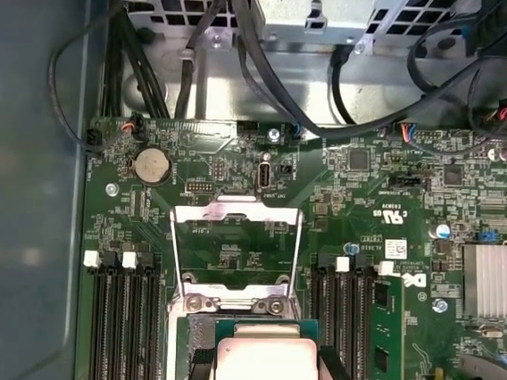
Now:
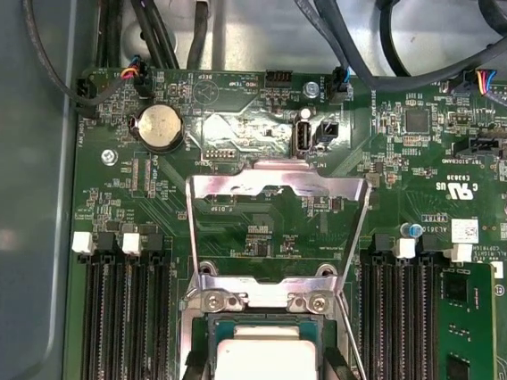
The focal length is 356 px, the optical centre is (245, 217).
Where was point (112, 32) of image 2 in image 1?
[114, 85]
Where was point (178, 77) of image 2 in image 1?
[167, 124]
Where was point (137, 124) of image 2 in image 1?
[133, 164]
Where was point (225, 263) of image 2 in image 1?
[203, 274]
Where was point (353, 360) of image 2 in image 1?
hidden
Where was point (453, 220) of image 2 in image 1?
[387, 240]
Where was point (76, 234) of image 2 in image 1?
[86, 252]
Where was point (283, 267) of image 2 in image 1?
[249, 277]
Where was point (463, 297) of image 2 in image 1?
[385, 303]
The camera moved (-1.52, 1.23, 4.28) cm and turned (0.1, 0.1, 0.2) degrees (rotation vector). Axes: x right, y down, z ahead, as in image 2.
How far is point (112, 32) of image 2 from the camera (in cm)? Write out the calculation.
In image 1: (114, 85)
Lens distortion: small
Without the rotation = (114, 85) rotated by (-0.1, -0.1, -0.2) degrees = (113, 86)
Shift in y = 86 − 32 = 54 px
Pixels from centre = 86 − 217 = -131 px
Depth = (focal length × move down − pixels from centre × move ahead) / shift = (356 × 1.23 − (-131) × 4.28) / 54 = (437.88 − (-560.68)) / 54 = 998.56 / 54 = 18.5 cm
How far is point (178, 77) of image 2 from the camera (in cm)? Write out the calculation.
In image 1: (167, 124)
Lens distortion: small
Without the rotation = (167, 124) rotated by (-0.1, -0.1, -0.2) degrees = (166, 125)
Shift in y = 125 − 77 = 48 px
Pixels from centre = 125 − 217 = -92 px
Depth = (focal length × move down − pixels from centre × move ahead) / shift = (356 × 1.23 − (-92) × 4.28) / 48 = (437.88 − (-393.76)) / 48 = 831.64 / 48 = 17.3 cm
